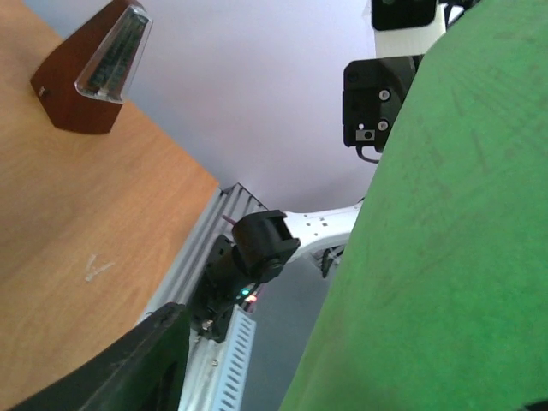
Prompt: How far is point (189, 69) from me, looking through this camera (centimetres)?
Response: 67.3 cm.

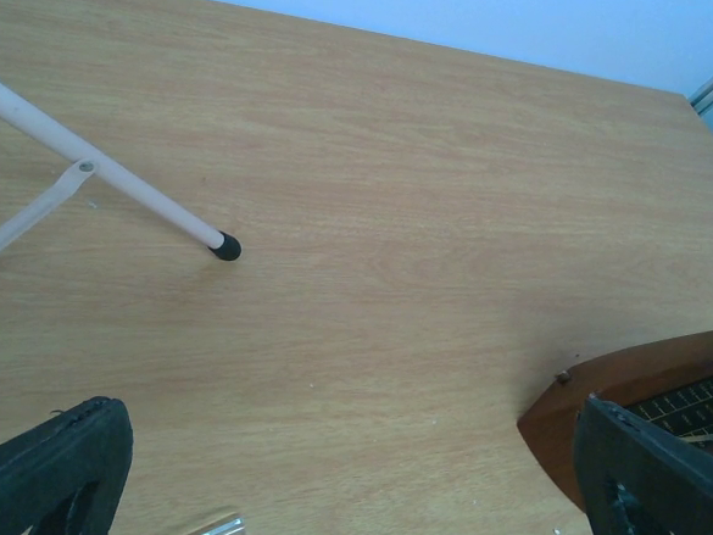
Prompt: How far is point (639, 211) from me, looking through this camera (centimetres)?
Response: 60.7 cm.

